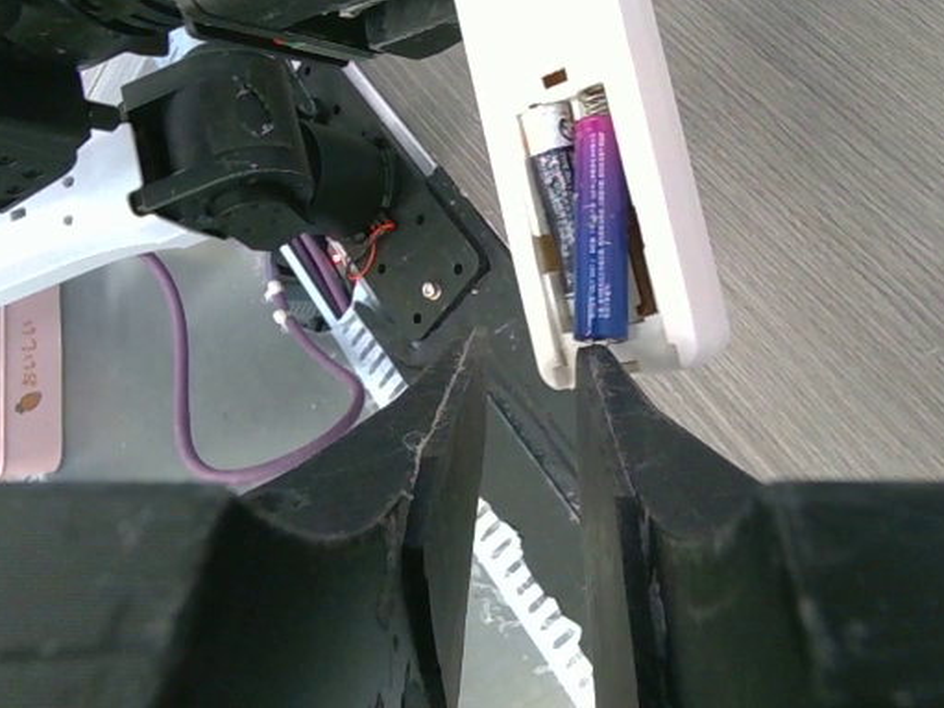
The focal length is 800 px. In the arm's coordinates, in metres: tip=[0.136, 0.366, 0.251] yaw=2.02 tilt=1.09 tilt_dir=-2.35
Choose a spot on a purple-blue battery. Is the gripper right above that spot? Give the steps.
Purple-blue battery: pixel (599, 219)
Going straight down, the gripper lands at: (553, 357)
Offset right in the picture: about 0.013 m
Offset up in the picture: about 0.026 m
Picture right, in the arm's axes = (cos(yaw), sin(yaw)) = (cos(2.02), sin(2.02)) = (-0.434, 0.901)
Picture up, in the arm's axes = (-sin(yaw), cos(yaw)) = (-0.901, -0.434)
Move = offset right * picture right + offset up * picture up = 0.013 * (-0.434, 0.901) + 0.026 * (-0.901, -0.434) = (-0.029, 0.000) m
New position = tip + move = (0.136, 0.366) + (-0.029, 0.000) = (0.107, 0.366) m
Distance to move = sqrt((-0.029)^2 + 0.000^2) = 0.029 m
Lined up (within 0.02 m)? 0.029 >= 0.02, so no
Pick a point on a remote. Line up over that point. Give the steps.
Remote: pixel (625, 43)
Going straight down, the gripper lands at: (553, 357)
Offset right in the picture: about 0.021 m
Offset up in the picture: about 0.057 m
Picture right, in the arm's axes = (cos(yaw), sin(yaw)) = (cos(2.02), sin(2.02)) = (-0.434, 0.901)
Picture up, in the arm's axes = (-sin(yaw), cos(yaw)) = (-0.901, -0.434)
Move = offset right * picture right + offset up * picture up = 0.021 * (-0.434, 0.901) + 0.057 * (-0.901, -0.434) = (-0.060, -0.006) m
New position = tip + move = (0.136, 0.366) + (-0.060, -0.006) = (0.076, 0.360) m
Distance to move = sqrt((-0.060)^2 + (-0.006)^2) = 0.060 m
Lined up already (within 0.02 m)? 0.060 >= 0.02, so no
